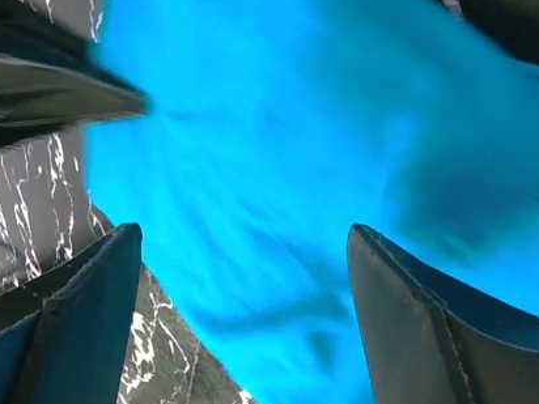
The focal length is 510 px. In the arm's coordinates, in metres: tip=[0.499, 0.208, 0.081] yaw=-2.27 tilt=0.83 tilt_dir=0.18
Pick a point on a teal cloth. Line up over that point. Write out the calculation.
Teal cloth: pixel (326, 102)
Where the gripper would land: (337, 179)
Offset right in the picture ≈ -0.005 m
Offset up in the picture ≈ 0.027 m
Picture right, in the arm's axes = (cos(yaw), sin(yaw)) = (cos(-2.27), sin(-2.27)) = (-0.644, -0.765)
Picture up, in the arm's axes = (-sin(yaw), cos(yaw)) = (0.765, -0.644)
Move = offset right × picture right + offset up × picture up = -0.005 × (-0.644, -0.765) + 0.027 × (0.765, -0.644) = (0.024, -0.014) m
Goal = tip + move = (0.499, 0.208) + (0.024, -0.014) = (0.523, 0.194) m
Length of the move = √(0.024² + (-0.014)²) = 0.028 m
Already lined up (within 0.02 m)? 0.028 ≥ 0.02, so no
